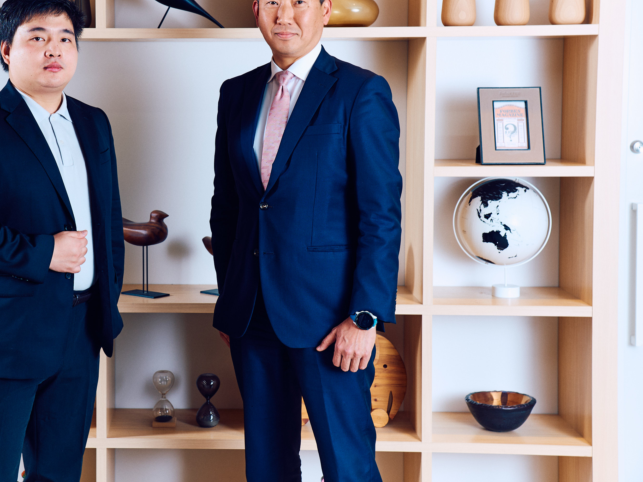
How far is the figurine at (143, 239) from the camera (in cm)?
394.7
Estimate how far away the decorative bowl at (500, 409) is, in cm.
399.1
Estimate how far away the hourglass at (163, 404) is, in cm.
397.8
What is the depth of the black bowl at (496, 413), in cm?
399.1
